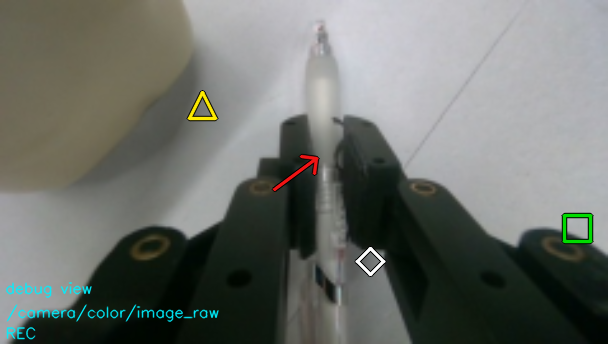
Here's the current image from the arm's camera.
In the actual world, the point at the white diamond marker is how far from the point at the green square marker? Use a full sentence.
The real-world distance between the point at the white diamond marker and the point at the green square marker is approximately 7.6 cm.
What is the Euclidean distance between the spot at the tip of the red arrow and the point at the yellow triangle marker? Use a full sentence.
In the real scene, the spot at the tip of the red arrow and the point at the yellow triangle marker are separated by 4.8 cm, point to point.
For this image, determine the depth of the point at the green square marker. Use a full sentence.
The distance between the lens and the point at the green square marker is 11.0 cm.
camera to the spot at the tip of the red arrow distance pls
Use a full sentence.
The camera is separated from the spot at the tip of the red arrow by 9.9 cm.
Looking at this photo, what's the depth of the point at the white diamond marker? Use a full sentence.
The point at the white diamond marker appears at a camera distance of 10.5 cm.
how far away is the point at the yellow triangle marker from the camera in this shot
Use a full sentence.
The distance between the lens and the point at the yellow triangle marker is 11.3 cm.
